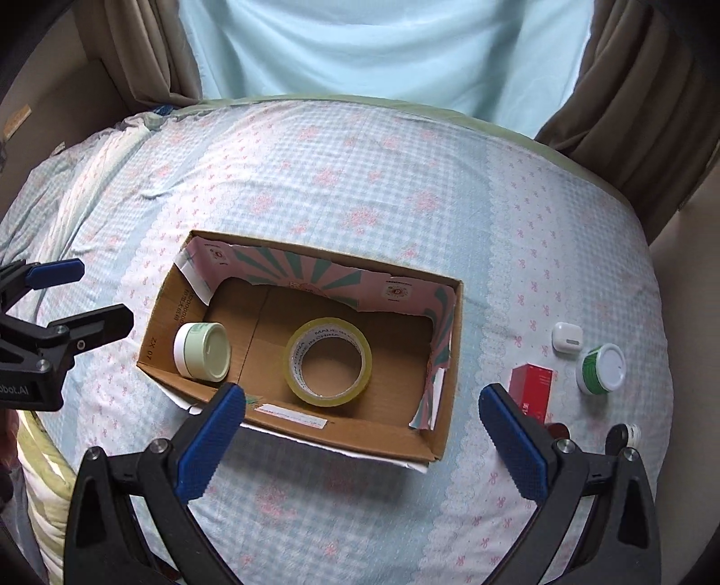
Give a pixel on the open cardboard box, and its distance along the optical axis in millimeters. Answer in JSON. -> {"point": [398, 438], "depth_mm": 234}
Compute the depth of the white earbud case in camera coordinates. In millimeters, please. Answer in JSON. -> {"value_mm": 307}
Give me the range from the camera to the white lid near 181,351. In millimeters, please. Answer in JSON. -> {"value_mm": 255}
